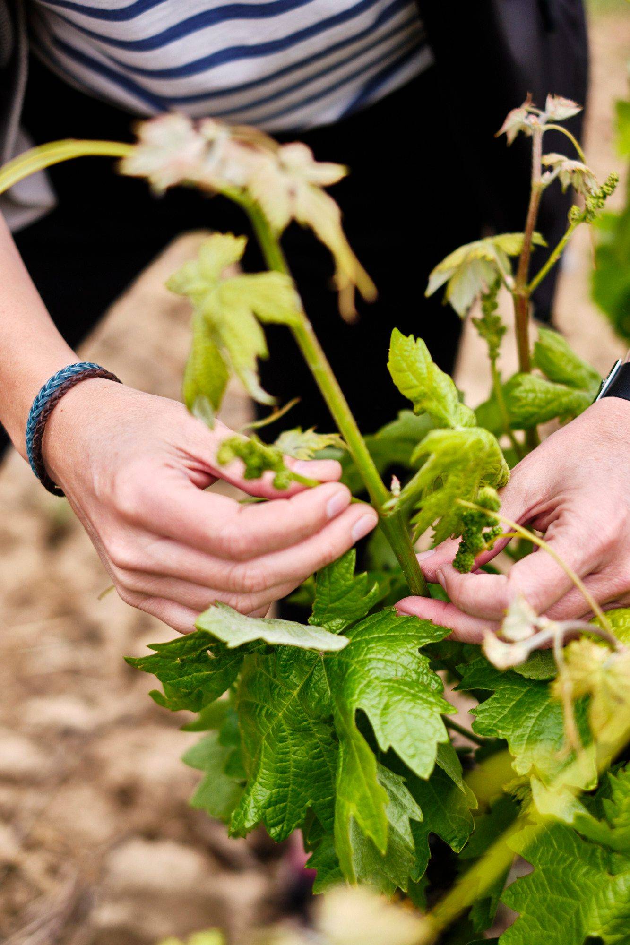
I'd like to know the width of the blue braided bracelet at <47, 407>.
7 millimeters

